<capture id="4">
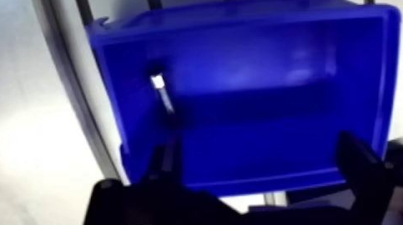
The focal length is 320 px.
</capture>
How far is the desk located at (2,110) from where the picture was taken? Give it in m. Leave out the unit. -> 0.233
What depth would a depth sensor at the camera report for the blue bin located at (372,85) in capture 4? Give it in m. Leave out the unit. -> 0.162
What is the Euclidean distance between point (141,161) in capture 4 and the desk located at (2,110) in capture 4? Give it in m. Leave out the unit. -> 0.134
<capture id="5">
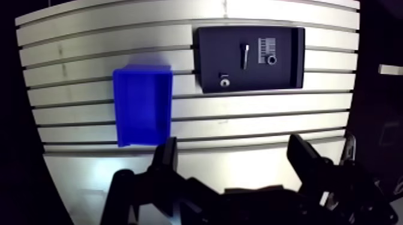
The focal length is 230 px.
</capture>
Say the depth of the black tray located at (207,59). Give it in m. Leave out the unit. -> 0.431
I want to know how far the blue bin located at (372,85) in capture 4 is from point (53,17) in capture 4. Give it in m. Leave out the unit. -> 0.216
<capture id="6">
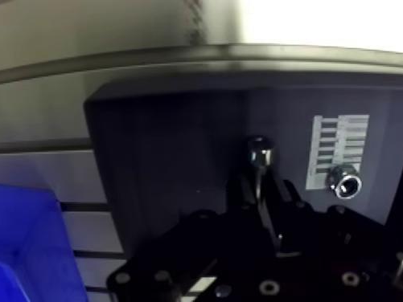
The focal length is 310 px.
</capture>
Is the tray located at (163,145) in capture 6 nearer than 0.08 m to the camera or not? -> No.
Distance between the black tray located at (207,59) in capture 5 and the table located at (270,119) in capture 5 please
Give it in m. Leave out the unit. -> 0.195
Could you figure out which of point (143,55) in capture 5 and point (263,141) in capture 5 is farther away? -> point (263,141) in capture 5
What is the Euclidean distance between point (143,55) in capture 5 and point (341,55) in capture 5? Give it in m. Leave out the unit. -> 0.434
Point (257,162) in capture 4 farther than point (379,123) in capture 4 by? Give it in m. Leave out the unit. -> 0.036
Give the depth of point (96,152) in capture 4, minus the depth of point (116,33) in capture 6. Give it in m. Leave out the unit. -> 0.101
